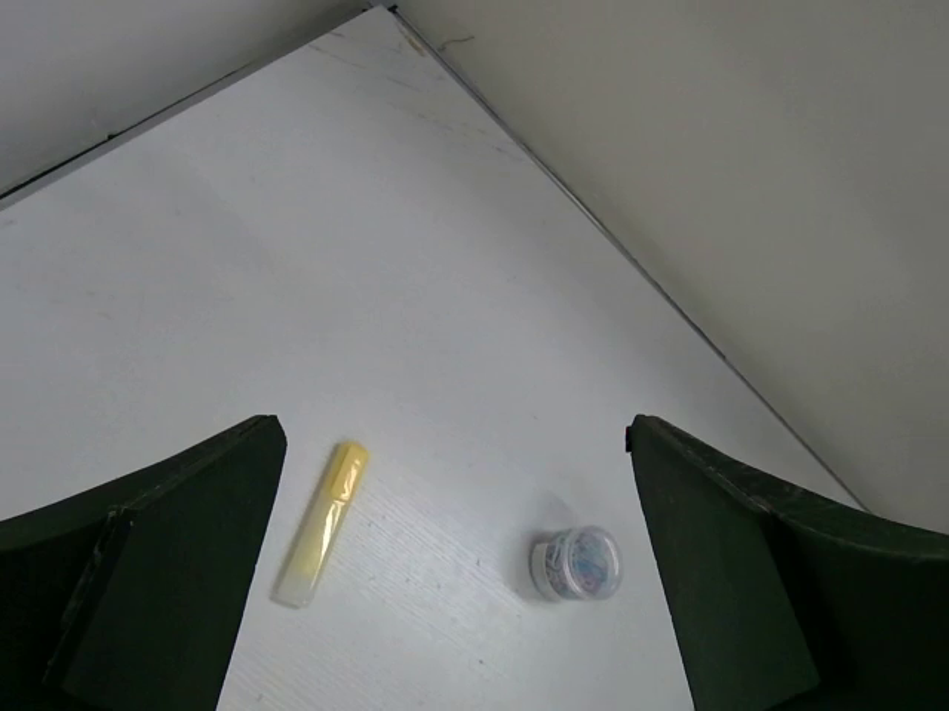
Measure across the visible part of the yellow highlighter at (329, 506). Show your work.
True size ≈ 11.8 cm
Edge pixels: (289, 605), (355, 443)
Size in pixels = √((355 − 289)² + (605 − 443)²) = 175 px
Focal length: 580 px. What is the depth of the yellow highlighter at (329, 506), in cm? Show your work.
Depth = focal length × true size ÷ size in pixels = 580 × 11.8 ÷ 175 = 39.1 cm
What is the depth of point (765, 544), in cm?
8.1
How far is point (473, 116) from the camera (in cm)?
65.0
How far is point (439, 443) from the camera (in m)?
0.486
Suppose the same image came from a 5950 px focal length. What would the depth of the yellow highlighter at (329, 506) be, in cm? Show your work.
Depth = focal length × true size ÷ size in pixels = 5950 × 11.8 ÷ 175 = 401.2 cm
